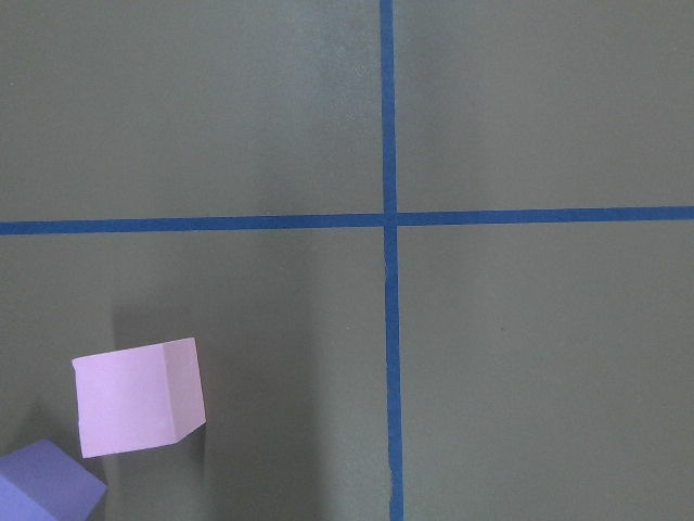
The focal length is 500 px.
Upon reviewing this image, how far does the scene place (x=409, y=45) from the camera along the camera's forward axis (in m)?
0.391

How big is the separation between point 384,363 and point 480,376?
2.84 inches

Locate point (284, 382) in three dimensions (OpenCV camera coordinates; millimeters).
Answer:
(-47, 93, 375)

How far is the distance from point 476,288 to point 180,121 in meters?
0.262

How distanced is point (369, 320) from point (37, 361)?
0.837 feet

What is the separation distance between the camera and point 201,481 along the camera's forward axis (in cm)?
37.1

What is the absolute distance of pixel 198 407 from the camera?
361 mm

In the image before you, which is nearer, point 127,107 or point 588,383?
point 588,383

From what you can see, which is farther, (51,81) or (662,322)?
(51,81)

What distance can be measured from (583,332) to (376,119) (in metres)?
0.224

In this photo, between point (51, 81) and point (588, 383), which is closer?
point (588, 383)

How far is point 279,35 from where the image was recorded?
1.293 ft

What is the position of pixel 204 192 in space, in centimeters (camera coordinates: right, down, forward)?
(-11.0, -5.1, 38.7)

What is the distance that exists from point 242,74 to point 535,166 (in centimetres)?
23.8

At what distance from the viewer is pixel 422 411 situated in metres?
0.370

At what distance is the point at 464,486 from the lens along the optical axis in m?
0.366

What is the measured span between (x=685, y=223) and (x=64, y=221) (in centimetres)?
47.5

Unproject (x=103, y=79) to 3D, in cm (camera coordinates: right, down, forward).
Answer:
(-19.3, -14.1, 39.5)

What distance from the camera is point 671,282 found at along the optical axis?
373 millimetres

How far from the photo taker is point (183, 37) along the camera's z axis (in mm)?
396

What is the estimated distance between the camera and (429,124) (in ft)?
1.267
